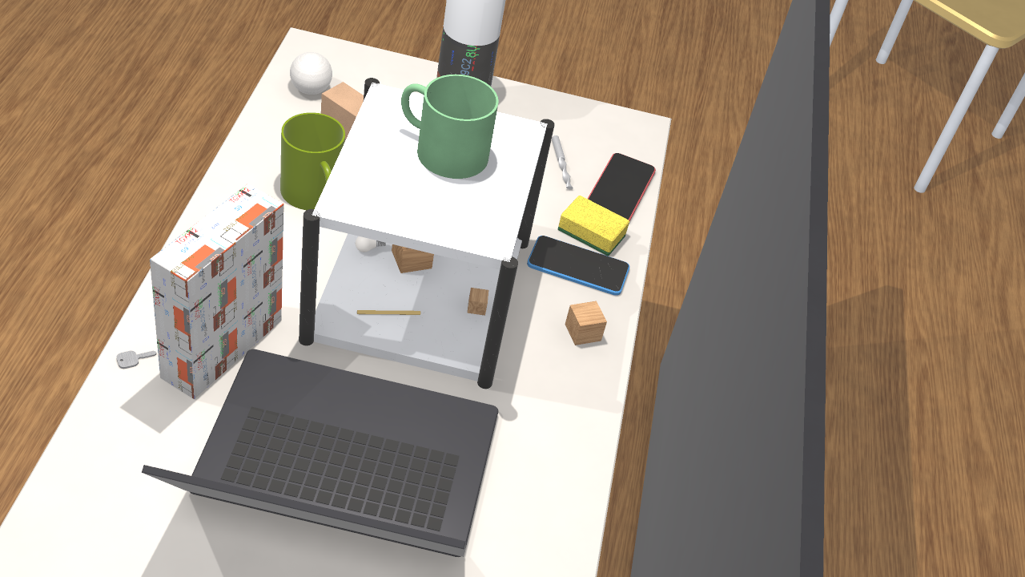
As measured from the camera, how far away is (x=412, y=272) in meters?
1.710

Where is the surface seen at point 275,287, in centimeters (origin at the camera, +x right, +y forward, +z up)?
(-30.3, 157.0, 0.2)

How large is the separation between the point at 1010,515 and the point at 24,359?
6.208 ft

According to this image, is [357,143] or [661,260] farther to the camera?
[661,260]

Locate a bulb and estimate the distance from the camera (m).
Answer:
(367, 244), 1.707 m

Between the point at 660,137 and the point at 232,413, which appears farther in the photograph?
the point at 660,137

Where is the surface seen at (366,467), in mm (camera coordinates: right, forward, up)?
(-175, 1478, -215)

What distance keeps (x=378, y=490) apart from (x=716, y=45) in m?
2.210

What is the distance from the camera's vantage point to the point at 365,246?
67.17 inches

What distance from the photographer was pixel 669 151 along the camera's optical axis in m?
2.998

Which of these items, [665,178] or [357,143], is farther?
[665,178]

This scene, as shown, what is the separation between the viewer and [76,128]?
2738 mm

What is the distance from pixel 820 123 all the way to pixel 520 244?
19.26 inches

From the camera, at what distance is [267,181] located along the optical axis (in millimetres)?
1817

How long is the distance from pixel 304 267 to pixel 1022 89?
7.524 feet

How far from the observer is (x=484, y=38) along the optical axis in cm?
185.9

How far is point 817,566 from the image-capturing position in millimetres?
1034

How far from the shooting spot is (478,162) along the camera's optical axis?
153.6 centimetres
